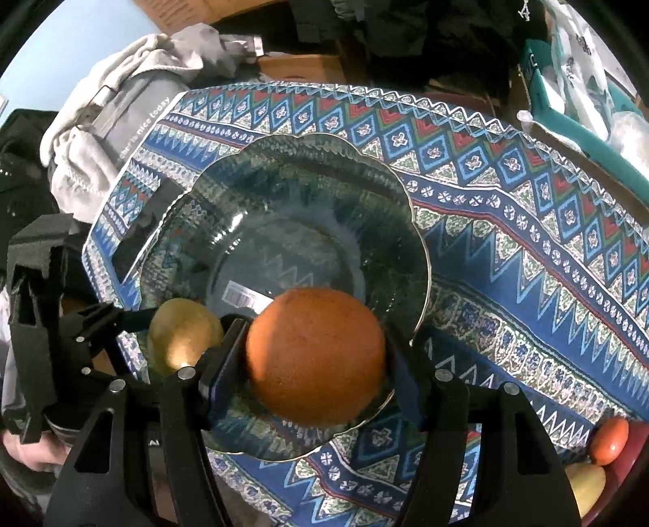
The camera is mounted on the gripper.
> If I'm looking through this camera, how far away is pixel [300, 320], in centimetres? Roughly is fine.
Looks like 9 cm.
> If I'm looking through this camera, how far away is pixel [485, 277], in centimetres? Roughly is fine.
Looks like 13 cm.
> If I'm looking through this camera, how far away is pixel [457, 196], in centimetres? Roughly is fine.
Looks like 16 cm.
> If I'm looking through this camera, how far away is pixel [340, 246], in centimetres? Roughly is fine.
Looks like 19 cm.
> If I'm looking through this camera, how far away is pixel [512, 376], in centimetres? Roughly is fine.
Looks like 11 cm.
